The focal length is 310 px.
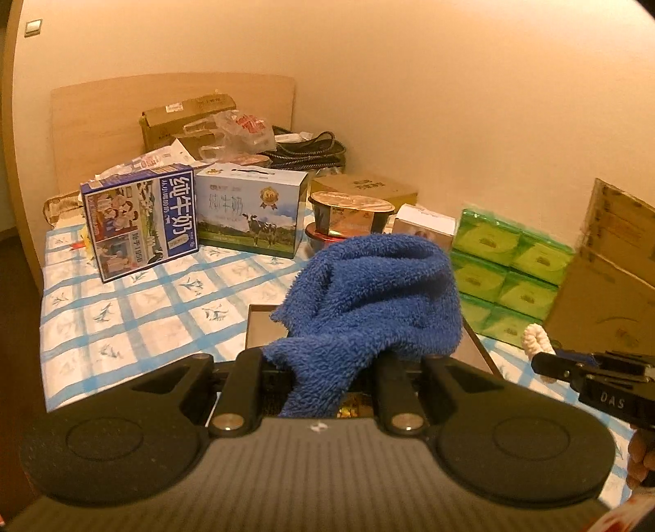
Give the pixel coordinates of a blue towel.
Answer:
(368, 295)

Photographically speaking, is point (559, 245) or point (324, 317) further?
point (559, 245)

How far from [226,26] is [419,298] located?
1695mm

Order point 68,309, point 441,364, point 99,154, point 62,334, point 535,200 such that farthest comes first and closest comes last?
point 99,154
point 535,200
point 68,309
point 62,334
point 441,364

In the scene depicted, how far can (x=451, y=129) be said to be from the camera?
1065 millimetres

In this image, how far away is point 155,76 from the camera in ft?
3.449

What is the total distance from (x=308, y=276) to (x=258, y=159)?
105.1 centimetres

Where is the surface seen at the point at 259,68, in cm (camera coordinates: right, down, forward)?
(-32.8, -105.7, 142.9)

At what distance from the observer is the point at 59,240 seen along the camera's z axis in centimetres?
70.9

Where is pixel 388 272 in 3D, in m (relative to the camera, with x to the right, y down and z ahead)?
(0.029, 0.005, 0.123)

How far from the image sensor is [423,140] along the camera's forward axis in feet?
3.851

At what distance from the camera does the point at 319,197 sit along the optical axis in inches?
28.76

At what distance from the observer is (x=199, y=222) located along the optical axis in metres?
0.771

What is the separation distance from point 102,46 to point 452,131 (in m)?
1.566

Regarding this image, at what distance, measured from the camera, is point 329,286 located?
130 millimetres

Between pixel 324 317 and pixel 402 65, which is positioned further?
pixel 402 65

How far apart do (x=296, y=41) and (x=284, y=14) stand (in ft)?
0.645

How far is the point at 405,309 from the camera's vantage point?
120mm
